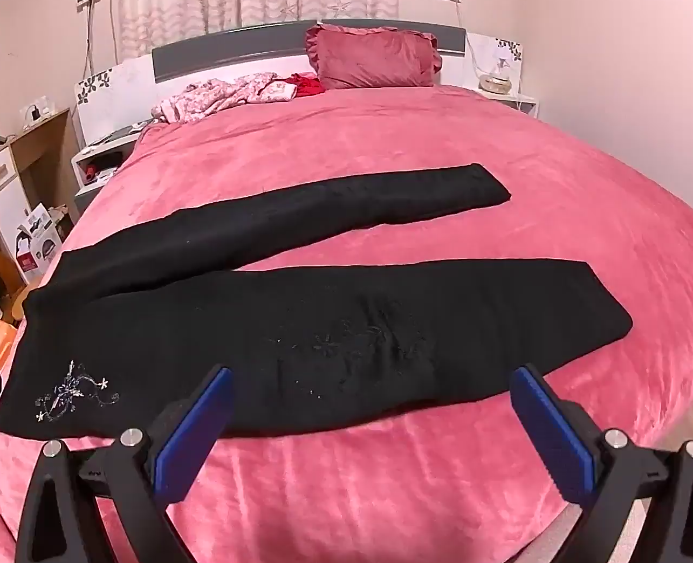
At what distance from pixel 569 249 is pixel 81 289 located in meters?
0.642

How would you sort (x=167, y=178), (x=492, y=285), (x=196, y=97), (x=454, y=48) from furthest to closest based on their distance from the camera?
(x=454, y=48) > (x=196, y=97) > (x=167, y=178) > (x=492, y=285)

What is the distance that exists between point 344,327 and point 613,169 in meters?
0.886

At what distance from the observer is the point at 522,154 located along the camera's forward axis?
0.680 m

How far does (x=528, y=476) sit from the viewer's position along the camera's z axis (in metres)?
0.186

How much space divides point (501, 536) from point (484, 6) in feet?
7.591

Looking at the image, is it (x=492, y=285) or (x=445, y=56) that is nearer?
(x=492, y=285)

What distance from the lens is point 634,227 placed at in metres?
0.438

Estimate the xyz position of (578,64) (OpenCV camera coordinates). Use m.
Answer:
(1.214, -1.158, 1.170)

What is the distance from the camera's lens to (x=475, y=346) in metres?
0.269

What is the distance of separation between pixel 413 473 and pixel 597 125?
188.6cm

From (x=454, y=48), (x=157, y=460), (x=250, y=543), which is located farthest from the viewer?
(x=454, y=48)

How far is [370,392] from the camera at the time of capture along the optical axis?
244 mm

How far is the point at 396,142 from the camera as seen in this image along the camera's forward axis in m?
0.708

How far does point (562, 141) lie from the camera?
81.7 cm

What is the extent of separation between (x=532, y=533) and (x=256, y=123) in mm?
1078

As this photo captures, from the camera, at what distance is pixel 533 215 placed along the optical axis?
1.483 feet

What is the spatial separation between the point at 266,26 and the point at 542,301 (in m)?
1.679

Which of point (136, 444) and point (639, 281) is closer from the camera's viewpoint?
point (136, 444)

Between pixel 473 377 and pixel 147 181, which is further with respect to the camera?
pixel 147 181

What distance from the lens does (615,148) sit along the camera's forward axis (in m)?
1.186

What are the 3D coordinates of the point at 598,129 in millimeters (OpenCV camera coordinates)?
(1304, -796, 1243)

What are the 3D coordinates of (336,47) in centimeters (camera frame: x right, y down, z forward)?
(-6.8, -111.0, 130.9)
